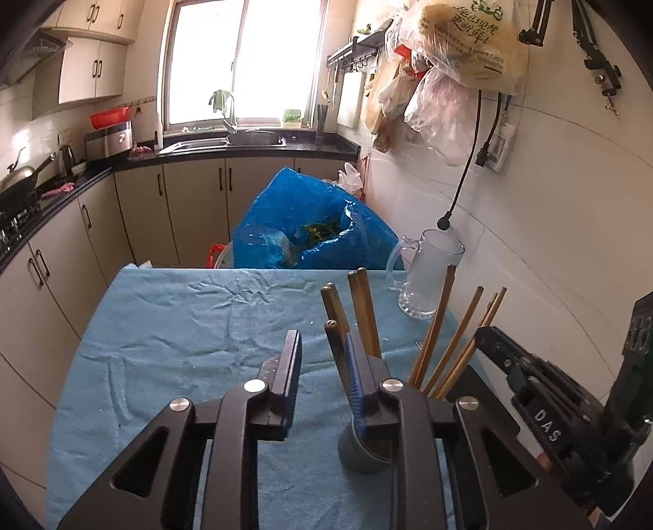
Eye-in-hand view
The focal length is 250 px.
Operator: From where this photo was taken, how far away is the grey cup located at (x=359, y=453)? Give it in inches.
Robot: 7.3 inches.
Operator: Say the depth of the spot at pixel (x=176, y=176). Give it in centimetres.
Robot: 112.3 centimetres.
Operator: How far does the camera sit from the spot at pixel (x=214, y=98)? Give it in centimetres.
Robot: 117.2 centimetres.
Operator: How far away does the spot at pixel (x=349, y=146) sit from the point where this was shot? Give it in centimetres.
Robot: 135.8 centimetres.
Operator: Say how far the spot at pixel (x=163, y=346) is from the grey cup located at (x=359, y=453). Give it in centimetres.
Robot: 31.2 centimetres.
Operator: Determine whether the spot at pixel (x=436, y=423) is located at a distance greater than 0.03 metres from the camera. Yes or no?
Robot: Yes.
